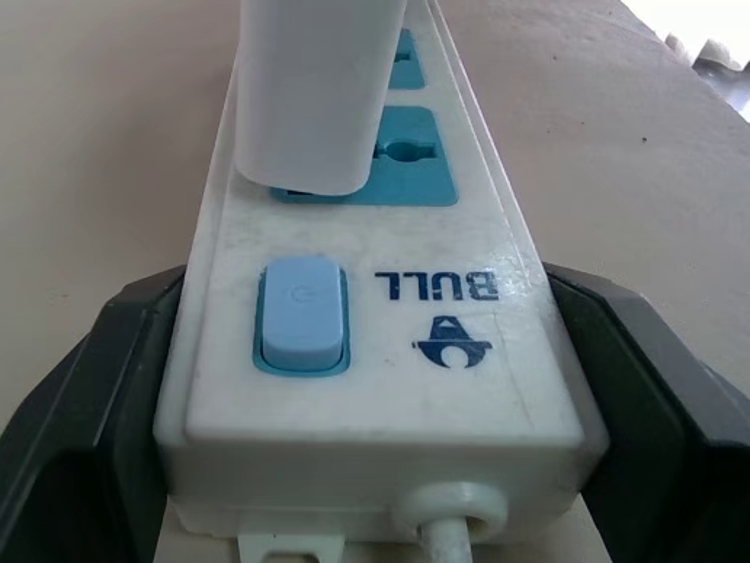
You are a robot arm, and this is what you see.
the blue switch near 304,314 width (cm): 1.2
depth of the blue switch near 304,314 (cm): 8.0
